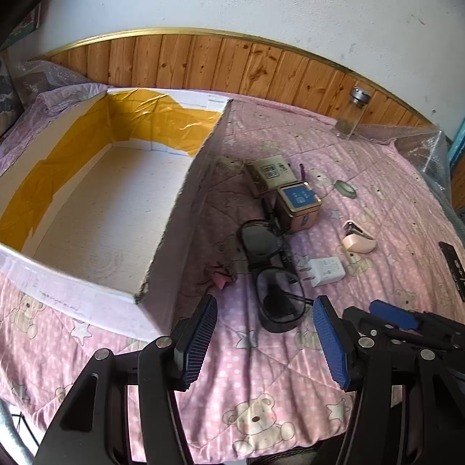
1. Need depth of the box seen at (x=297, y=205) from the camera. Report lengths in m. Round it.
0.27 metres
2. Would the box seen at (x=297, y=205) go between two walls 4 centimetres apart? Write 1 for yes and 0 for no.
0
